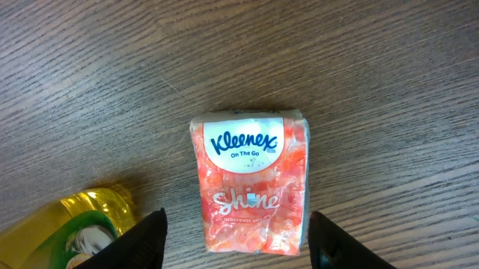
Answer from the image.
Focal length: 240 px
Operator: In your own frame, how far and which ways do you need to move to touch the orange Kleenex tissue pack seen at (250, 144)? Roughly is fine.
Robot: Right: 1 centimeter / up: 2 centimeters / forward: 3 centimeters.
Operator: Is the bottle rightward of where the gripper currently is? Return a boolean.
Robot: False
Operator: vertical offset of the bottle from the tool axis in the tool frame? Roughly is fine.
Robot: Down: 2 centimeters.
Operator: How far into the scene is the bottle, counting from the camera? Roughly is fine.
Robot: 12 centimeters.
